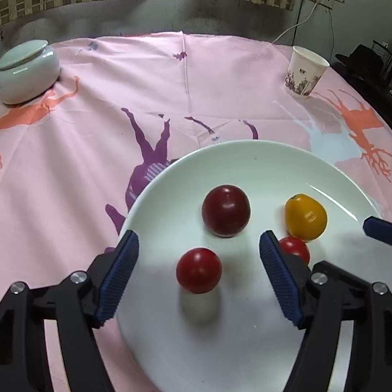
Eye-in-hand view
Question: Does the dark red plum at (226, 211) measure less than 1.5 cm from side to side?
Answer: no

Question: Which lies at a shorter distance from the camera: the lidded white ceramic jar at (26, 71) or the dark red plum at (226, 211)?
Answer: the dark red plum

